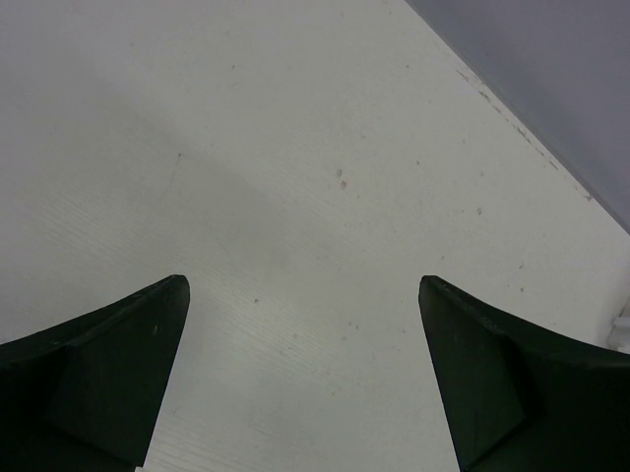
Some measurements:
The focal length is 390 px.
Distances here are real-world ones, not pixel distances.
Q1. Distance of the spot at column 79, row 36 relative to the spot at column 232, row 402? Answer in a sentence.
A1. The 3D distance between the spot at column 232, row 402 and the spot at column 79, row 36 comes to 284 millimetres.

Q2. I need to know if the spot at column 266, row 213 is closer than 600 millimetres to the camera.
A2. Yes

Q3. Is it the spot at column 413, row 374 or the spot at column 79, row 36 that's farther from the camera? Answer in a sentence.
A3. Between the spot at column 413, row 374 and the spot at column 79, row 36, the one lying at greater depth is the spot at column 413, row 374.

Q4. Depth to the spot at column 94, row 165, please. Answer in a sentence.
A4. The spot at column 94, row 165 sits 260 millimetres from the camera.

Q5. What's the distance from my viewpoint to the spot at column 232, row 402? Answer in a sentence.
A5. The distance between the lens and the spot at column 232, row 402 is 278 millimetres.

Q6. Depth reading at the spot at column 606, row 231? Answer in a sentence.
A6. The photo places the spot at column 606, row 231 at a depth of 564 millimetres.

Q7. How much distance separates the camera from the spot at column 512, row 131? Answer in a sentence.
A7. Measured from the camera, the spot at column 512, row 131 is 492 millimetres away.

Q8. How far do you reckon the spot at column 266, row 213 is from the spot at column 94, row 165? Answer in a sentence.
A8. The spot at column 266, row 213 and the spot at column 94, row 165 are 127 millimetres apart.

